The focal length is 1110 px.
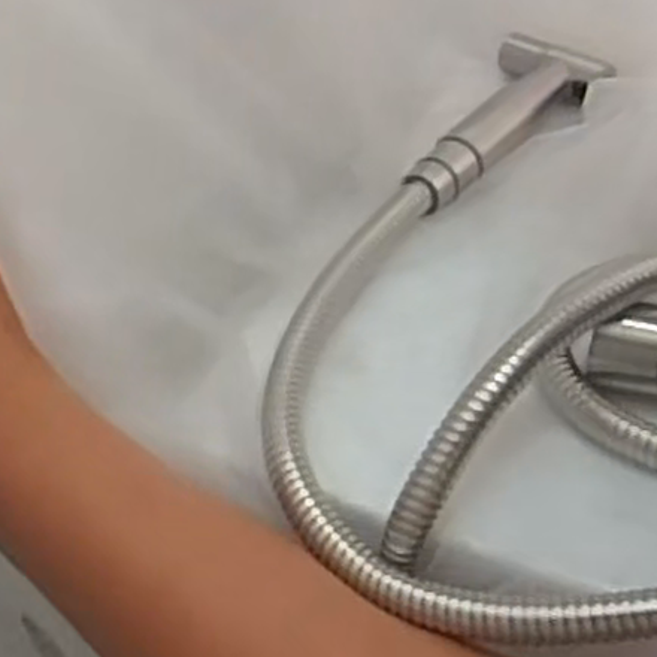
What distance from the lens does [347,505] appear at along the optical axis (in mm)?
346

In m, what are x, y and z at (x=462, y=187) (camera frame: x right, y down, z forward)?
(0.054, -0.057, 0.451)

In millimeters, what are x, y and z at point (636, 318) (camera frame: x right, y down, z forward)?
(102, -3, 366)

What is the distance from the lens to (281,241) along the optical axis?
43.2cm

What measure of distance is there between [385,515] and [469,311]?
0.321 ft

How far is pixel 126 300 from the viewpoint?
1.103 feet

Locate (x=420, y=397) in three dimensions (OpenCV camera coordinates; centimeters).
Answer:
(3.1, 2.4, 37.8)

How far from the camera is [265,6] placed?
389 millimetres

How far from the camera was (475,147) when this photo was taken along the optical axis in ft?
1.519

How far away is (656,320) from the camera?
0.366 meters

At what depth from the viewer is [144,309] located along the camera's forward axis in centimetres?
34.1

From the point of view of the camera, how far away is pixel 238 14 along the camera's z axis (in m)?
0.381

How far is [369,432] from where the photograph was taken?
366mm
